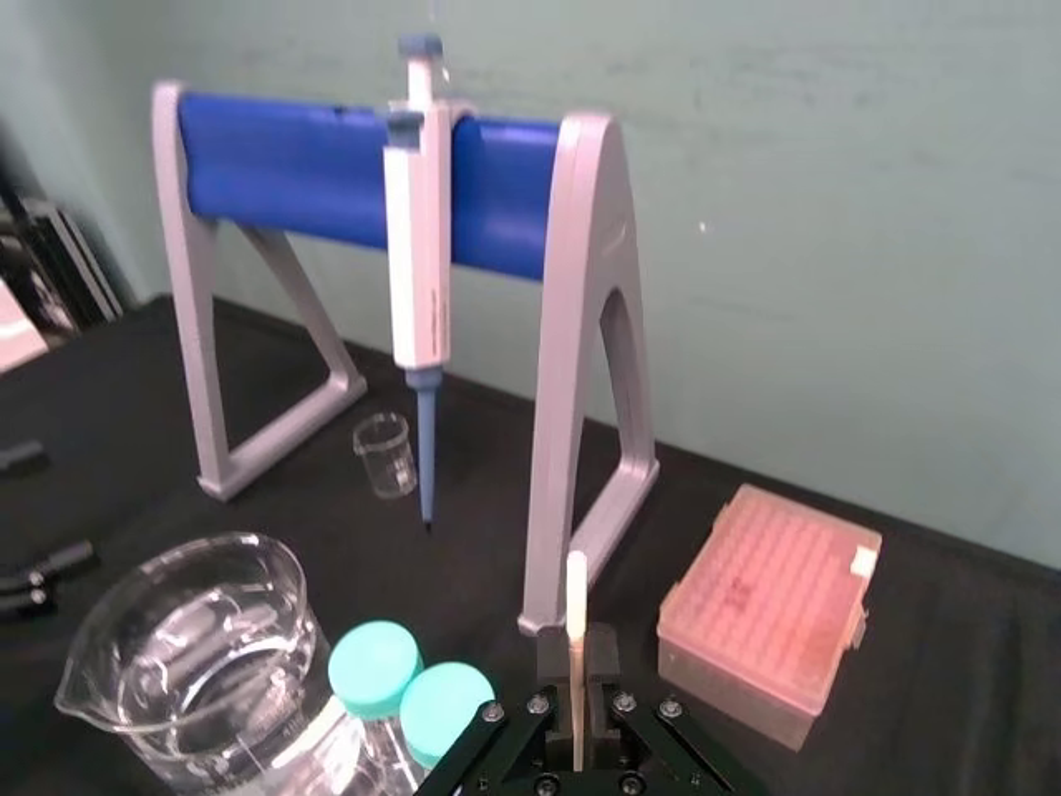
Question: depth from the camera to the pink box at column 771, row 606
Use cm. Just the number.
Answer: 33.7

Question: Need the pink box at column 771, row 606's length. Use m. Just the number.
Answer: 0.126

